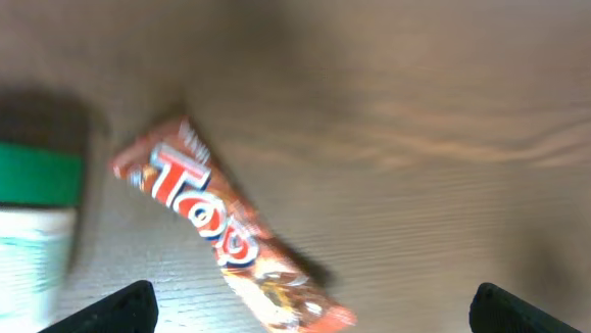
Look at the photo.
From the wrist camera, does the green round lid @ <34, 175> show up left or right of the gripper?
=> left
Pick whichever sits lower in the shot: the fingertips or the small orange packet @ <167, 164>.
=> the fingertips
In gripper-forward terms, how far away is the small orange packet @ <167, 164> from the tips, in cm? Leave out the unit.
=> 10.8
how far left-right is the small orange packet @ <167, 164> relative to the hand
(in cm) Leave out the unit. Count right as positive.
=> -8.4
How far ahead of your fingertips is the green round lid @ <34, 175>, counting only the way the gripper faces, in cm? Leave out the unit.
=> 5.8
